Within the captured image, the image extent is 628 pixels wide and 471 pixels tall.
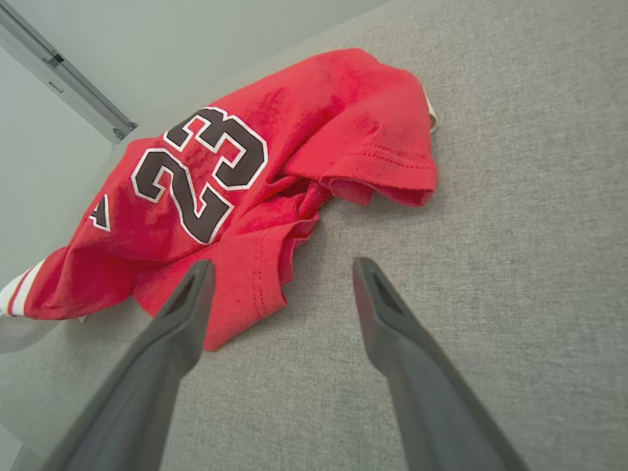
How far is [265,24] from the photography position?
76.7 centimetres

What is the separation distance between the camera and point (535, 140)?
190 mm

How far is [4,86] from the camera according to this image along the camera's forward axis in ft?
2.42

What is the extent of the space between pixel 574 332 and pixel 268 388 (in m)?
0.14

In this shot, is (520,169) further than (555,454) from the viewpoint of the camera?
Yes

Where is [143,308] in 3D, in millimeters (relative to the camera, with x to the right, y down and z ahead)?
(-139, 60, 269)

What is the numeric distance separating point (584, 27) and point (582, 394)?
0.21 metres

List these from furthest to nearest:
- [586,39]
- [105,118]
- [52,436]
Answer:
[105,118] > [52,436] > [586,39]

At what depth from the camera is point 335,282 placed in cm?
20.0

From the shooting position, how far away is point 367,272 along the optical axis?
0.10 meters

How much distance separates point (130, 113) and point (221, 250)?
41.40 inches

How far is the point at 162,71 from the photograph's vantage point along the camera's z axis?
0.90m

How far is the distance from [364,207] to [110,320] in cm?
24.2

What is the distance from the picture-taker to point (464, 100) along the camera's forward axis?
22.7 cm

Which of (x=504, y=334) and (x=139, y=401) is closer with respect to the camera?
(x=139, y=401)

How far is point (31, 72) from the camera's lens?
79.9 cm

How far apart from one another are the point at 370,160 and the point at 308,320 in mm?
93

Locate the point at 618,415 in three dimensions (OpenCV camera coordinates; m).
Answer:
(0.105, 0.063, 0.127)

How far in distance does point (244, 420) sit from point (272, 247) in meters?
0.10

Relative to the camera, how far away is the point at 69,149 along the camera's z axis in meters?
0.86

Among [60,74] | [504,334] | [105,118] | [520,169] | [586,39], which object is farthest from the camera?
[105,118]

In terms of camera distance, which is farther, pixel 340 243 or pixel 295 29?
pixel 295 29

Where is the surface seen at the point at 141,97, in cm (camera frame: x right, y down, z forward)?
(-51.4, -41.4, 98.2)
